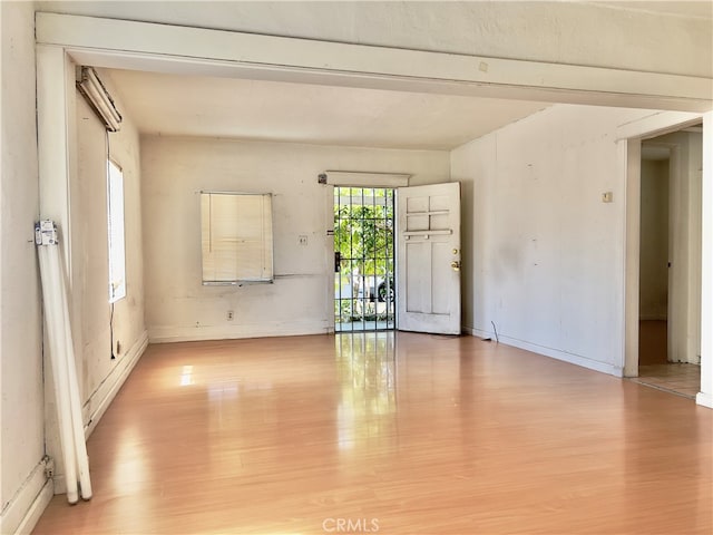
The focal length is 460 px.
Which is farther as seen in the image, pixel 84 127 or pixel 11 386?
pixel 84 127

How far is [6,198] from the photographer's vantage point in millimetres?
1753

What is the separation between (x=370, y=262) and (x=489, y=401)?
373 centimetres

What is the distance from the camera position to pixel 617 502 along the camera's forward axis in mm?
2035

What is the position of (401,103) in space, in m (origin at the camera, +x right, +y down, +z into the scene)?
(0.44, -1.60, 4.44)

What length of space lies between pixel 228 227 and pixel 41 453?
4118 millimetres

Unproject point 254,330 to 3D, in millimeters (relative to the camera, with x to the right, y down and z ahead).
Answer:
(-1373, 848, 6152)

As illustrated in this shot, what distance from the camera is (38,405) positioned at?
6.69 feet

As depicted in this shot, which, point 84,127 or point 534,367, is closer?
point 84,127

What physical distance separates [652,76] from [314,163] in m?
4.25

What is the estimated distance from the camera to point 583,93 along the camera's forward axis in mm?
2760

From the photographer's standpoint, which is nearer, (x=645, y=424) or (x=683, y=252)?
(x=645, y=424)

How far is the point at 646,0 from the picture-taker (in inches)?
107

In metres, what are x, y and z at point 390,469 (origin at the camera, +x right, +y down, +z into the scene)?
(0.18, 1.04, 2.35)

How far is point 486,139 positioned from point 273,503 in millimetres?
5131

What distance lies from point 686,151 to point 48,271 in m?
5.55

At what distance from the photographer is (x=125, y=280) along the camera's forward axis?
14.6 ft

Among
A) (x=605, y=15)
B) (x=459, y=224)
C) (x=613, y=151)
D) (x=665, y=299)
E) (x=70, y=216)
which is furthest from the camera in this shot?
(x=665, y=299)

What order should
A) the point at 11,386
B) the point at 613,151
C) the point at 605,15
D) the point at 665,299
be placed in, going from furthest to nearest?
the point at 665,299 > the point at 613,151 > the point at 605,15 > the point at 11,386

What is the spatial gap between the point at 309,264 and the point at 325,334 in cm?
100

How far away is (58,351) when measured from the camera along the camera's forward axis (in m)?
2.04

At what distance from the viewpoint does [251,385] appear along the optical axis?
3.92 meters

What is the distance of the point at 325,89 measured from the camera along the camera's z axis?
4016 mm
